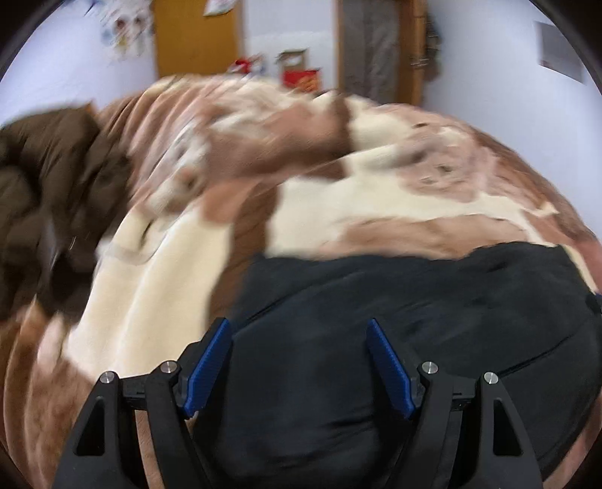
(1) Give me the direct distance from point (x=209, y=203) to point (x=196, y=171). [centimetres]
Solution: 6.8 cm.
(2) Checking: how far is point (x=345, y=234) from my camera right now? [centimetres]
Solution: 30.1 cm.
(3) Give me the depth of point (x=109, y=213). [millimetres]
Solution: 299 mm.
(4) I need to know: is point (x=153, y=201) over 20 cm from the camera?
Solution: Yes.
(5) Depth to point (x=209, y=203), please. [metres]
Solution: 0.355 m.
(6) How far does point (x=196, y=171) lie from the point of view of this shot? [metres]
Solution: 0.356 m.
